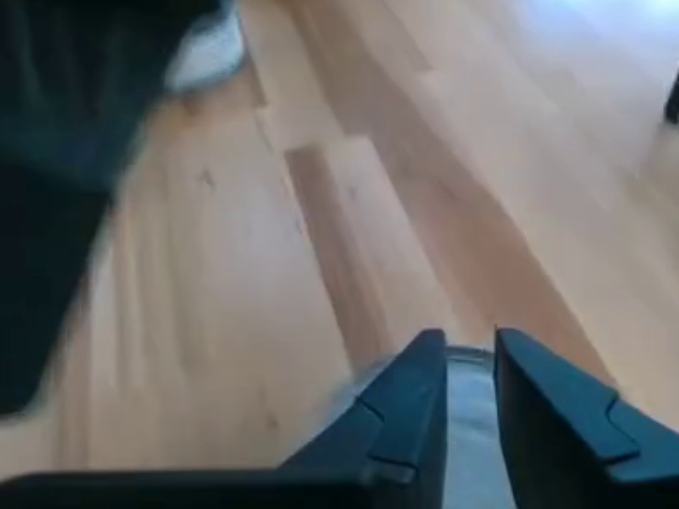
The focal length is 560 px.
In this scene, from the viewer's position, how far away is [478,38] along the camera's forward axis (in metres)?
0.353

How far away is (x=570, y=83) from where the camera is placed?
313mm

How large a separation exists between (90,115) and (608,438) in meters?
0.090

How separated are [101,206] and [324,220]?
0.525 feet

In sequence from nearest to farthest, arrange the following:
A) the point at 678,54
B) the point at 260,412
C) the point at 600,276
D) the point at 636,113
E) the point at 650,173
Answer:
the point at 260,412, the point at 600,276, the point at 650,173, the point at 636,113, the point at 678,54

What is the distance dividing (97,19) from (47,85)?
16mm

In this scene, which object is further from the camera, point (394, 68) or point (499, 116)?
point (394, 68)

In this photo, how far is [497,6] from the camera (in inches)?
15.01

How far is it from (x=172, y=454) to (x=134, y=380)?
0.033m

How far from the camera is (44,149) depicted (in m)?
0.088

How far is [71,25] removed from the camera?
0.097 metres

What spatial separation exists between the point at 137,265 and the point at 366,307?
0.096 meters

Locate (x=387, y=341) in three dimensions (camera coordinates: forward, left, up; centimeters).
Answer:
(20.9, -1.8, -3.2)

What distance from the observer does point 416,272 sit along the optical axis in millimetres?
229

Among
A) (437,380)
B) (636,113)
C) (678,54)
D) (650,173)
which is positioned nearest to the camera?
(437,380)

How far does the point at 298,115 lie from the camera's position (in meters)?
0.308

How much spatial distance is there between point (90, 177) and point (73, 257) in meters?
0.013

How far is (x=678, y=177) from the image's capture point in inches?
10.04

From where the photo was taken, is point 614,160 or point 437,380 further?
point 614,160

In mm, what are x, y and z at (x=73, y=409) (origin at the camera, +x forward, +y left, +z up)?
(203, 87, -52)

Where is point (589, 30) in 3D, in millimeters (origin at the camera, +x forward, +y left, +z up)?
(353, -166, 149)

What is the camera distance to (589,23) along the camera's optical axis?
360 mm

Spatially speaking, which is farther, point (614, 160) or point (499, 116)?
point (499, 116)
